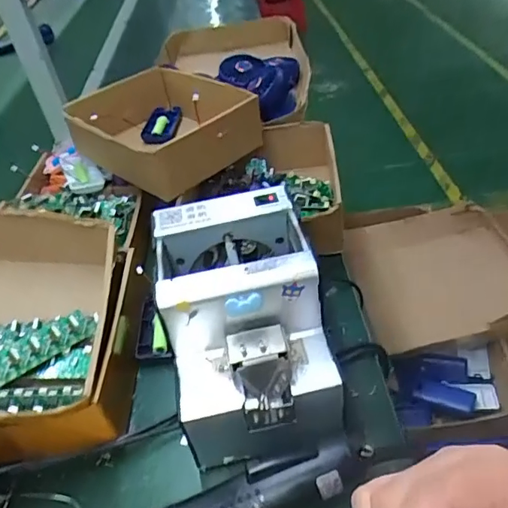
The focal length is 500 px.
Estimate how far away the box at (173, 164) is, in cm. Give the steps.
Edge pixels: (69, 131), (262, 131)
Actual size: about 26.0 cm
Size in pixels = 262 - 69 = 193 px
Depth = focal length * actual size / size in pixels = 500 * 26.0 / 193 = 67.4 cm
